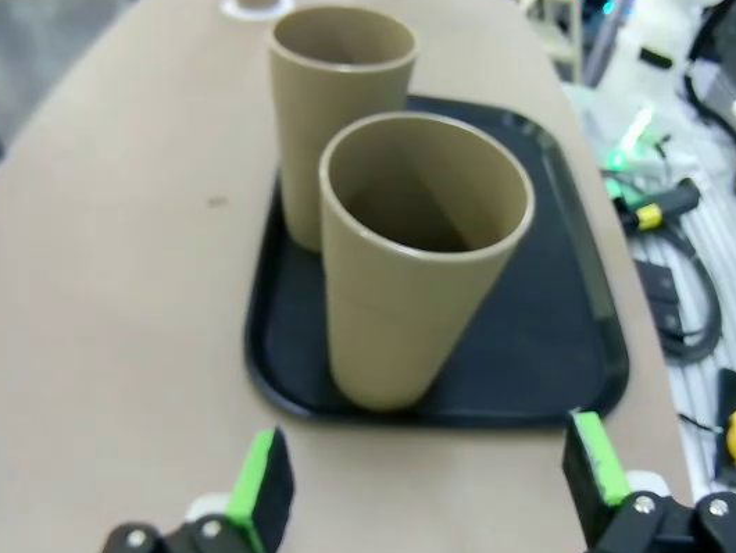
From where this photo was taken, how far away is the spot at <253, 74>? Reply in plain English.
The distance from the camera to the spot at <253, 74> comes out to 51.2 cm.
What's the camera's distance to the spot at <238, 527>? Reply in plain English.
From the viewpoint of this photo, the spot at <238, 527> is 9.2 cm away.
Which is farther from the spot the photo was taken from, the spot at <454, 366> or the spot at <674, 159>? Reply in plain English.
Checking the spot at <454, 366> against the spot at <674, 159>, the farther from the camera turns out to be the spot at <674, 159>.
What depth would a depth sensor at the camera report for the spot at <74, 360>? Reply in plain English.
The spot at <74, 360> appears at a camera distance of 29.4 cm.
